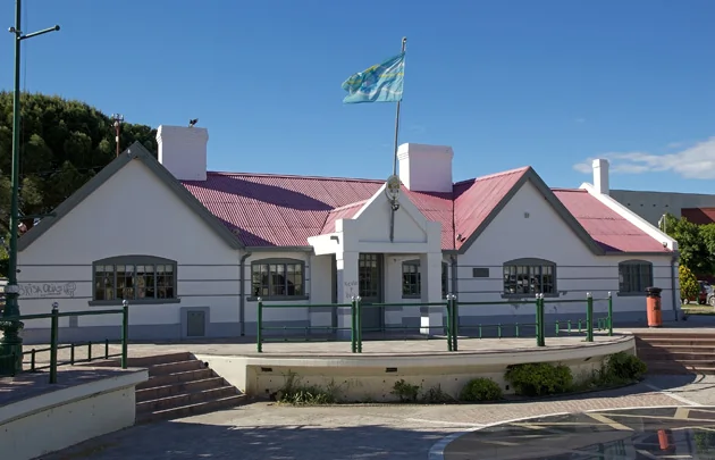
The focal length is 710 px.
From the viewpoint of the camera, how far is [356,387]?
50.0 ft

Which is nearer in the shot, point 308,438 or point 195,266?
point 308,438

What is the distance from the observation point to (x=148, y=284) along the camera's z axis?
2016 cm

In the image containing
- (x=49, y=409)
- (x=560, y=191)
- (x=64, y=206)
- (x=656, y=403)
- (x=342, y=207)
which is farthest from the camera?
(x=560, y=191)

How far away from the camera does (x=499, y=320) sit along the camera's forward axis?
78.0 feet

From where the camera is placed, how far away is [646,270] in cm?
2694

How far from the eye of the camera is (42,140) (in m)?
30.4

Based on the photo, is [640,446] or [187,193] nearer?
[640,446]

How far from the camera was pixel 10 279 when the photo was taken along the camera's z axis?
504 inches

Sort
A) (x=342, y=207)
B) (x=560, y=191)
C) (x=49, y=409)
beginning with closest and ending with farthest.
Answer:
1. (x=49, y=409)
2. (x=342, y=207)
3. (x=560, y=191)

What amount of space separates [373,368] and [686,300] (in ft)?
129

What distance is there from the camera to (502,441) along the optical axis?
1152cm

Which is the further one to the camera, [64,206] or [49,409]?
[64,206]

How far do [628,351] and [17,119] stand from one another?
1551 cm

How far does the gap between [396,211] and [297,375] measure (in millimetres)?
6572

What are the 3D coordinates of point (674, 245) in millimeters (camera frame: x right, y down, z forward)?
(11970, 600, 26906)

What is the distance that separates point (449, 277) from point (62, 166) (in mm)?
18116

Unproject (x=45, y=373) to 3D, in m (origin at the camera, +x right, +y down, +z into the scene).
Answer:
(-5.32, 2.44, 12.19)

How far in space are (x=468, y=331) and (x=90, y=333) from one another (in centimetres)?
1099

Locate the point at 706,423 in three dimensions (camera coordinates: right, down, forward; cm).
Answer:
(633, 350, 1293)

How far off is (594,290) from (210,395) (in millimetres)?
16099

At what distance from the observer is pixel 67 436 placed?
1108 centimetres

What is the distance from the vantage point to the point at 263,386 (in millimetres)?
15438
